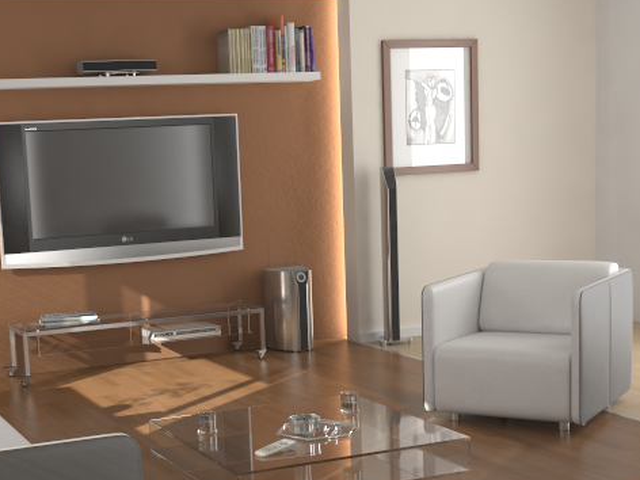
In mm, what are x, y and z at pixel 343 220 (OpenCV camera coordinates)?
(157, -130, 8239)

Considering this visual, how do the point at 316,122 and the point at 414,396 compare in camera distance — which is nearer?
the point at 414,396

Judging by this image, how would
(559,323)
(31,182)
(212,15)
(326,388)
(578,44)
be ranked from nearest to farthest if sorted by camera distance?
1. (559,323)
2. (326,388)
3. (31,182)
4. (212,15)
5. (578,44)

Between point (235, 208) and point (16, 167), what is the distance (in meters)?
1.45

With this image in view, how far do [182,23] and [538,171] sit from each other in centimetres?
277

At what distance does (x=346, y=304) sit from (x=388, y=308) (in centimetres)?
39

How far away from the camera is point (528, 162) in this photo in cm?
868

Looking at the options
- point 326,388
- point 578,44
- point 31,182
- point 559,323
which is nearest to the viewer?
point 559,323

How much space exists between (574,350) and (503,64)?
3571mm

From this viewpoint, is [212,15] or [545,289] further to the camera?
[212,15]

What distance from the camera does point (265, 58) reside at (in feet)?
25.7

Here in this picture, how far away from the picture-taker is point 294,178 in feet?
26.7

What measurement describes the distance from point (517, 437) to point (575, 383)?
355mm

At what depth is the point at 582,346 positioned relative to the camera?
5.39 meters

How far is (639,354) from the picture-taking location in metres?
7.38

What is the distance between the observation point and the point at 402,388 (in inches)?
260

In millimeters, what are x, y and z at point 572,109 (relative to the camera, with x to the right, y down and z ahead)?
(1787, -918, 8821)

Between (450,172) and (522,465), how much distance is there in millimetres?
3694

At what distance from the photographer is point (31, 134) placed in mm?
7239

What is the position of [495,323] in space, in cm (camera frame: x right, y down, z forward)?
(88, 42, 615)

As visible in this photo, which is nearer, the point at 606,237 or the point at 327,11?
the point at 327,11

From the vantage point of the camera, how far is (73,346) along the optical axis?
7.27 m

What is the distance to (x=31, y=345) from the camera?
24.3 feet
